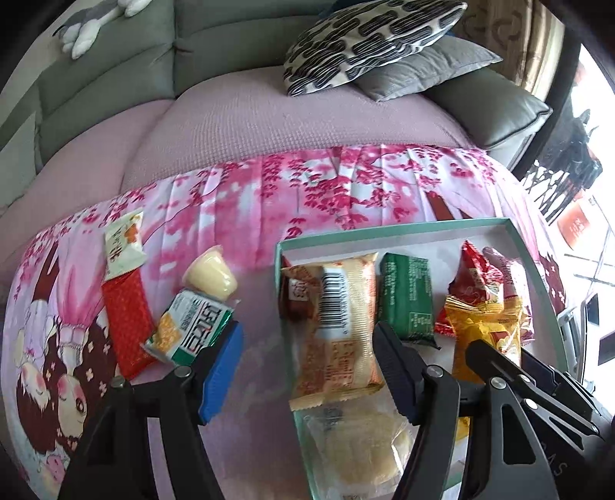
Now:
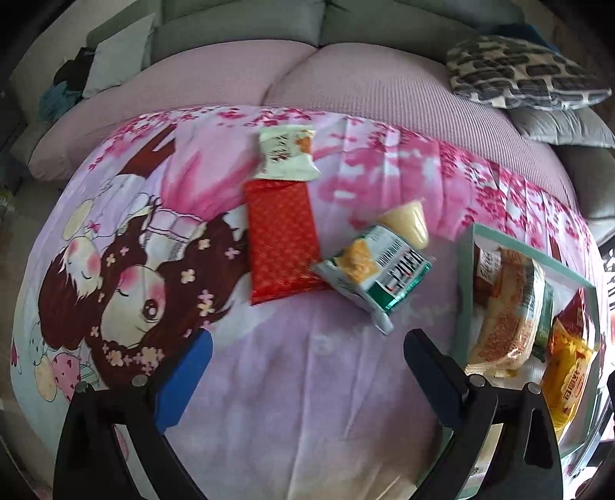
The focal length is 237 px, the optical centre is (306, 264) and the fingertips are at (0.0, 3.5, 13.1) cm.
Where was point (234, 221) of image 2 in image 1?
[102, 321]
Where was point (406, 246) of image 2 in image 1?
[205, 302]
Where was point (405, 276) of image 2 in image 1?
[205, 333]
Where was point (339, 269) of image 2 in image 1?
[153, 346]
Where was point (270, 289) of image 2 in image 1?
[129, 371]
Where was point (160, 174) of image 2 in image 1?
[54, 295]
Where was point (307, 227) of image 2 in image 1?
[140, 312]
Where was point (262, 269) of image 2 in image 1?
[121, 357]
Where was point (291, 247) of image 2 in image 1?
[134, 333]
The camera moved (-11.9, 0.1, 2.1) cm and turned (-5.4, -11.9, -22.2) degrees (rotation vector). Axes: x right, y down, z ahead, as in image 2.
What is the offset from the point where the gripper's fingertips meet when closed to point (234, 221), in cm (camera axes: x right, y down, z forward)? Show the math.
Same point in image 1: (102, 321)
Lens distortion: too large to triangulate
Estimated depth ≈ 20.2 cm
Right of the camera ≈ -6.5 cm
Down from the camera ≈ -3.9 cm
From the fingertips = (right, down, depth) - fingertips = (-6.5, -3.9, 20.2) - (0.0, 3.5, 13.1) = (-6.5, -7.4, 7.1) cm
Between the fingers? no
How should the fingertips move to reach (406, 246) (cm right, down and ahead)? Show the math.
Same point in image 1: (205, 302)
Lens distortion: too large to triangulate
Estimated depth ≈ 16.4 cm
Right of the camera ≈ 7.4 cm
Down from the camera ≈ -1.4 cm
From the fingertips = (right, down, depth) - fingertips = (7.4, -1.4, 16.4) - (0.0, 3.5, 13.1) = (7.4, -4.9, 3.3) cm
Between the fingers? no
